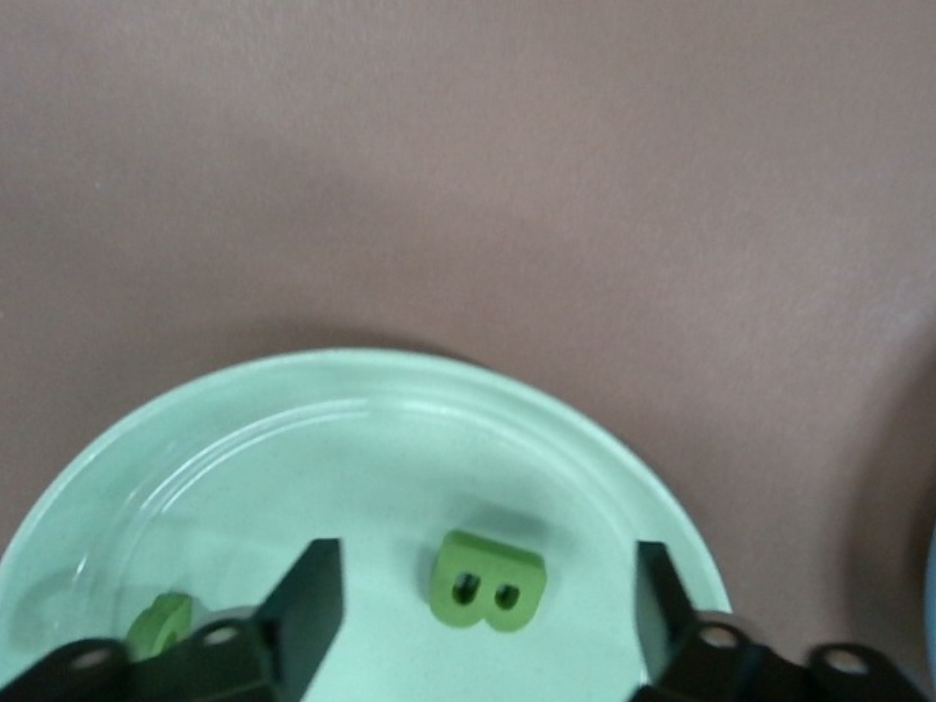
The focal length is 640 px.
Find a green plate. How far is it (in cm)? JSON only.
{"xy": [378, 449], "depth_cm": 17.5}
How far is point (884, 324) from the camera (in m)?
0.182
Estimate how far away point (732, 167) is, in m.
0.173
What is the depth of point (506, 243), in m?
0.174
